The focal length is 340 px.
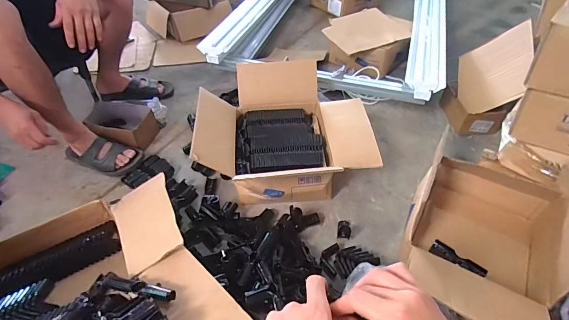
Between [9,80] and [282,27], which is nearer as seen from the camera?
[9,80]

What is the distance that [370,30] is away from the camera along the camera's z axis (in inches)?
57.50

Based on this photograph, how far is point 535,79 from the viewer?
70.9 cm

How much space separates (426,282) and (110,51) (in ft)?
3.984

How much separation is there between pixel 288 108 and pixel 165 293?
2.283 feet

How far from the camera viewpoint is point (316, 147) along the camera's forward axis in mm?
1026

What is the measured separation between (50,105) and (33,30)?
0.297 m

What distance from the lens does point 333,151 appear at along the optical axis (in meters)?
0.978

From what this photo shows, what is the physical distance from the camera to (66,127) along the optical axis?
101.2 cm

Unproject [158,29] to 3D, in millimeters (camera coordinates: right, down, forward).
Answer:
(-635, -656, 1731)

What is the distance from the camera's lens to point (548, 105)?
2.368ft

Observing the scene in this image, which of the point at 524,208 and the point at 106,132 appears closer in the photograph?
the point at 524,208

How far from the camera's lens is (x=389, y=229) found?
0.950 meters

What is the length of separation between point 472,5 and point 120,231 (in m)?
2.048

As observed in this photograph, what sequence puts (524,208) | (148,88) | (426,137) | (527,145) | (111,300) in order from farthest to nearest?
(148,88), (426,137), (524,208), (527,145), (111,300)

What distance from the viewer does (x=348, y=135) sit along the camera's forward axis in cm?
100.0

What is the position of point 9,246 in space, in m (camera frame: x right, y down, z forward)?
(-0.649, 0.204, 0.813)

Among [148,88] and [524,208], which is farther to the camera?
[148,88]

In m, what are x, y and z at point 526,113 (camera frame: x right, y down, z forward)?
(0.538, -0.104, 0.766)

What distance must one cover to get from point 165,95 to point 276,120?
0.557 meters

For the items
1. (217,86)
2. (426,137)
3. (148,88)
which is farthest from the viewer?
(217,86)

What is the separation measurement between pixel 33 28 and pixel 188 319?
101.5 centimetres

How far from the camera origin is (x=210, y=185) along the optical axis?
3.489ft
